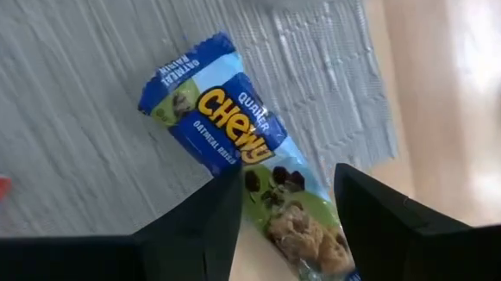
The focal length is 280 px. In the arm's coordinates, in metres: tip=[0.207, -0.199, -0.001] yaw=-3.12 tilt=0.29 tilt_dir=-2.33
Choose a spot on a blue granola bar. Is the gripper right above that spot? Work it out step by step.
Blue granola bar: at (255, 162)
Spot straight below the gripper: (287, 174)
Error right in the picture ≈ -0.013 m
Error up in the picture ≈ 0.006 m
Picture right, in the arm's axes = (cos(yaw), sin(yaw)) = (cos(-3.12), sin(-3.12)) = (-1.000, -0.022)
Picture up, in the arm's axes = (-sin(yaw), cos(yaw)) = (0.022, -1.000)
Move = error right × picture right + error up × picture up = -0.013 × (-1.000, -0.022) + 0.006 × (0.022, -1.000) = (0.013, -0.006) m
Goal = tip + move = (0.207, -0.199) + (0.013, -0.006) = (0.220, -0.205) m
Distance to move = √(0.013² + (-0.006)²) = 0.014 m
Lined up (within 0.02 m)? 0.014 < 0.02, so yes
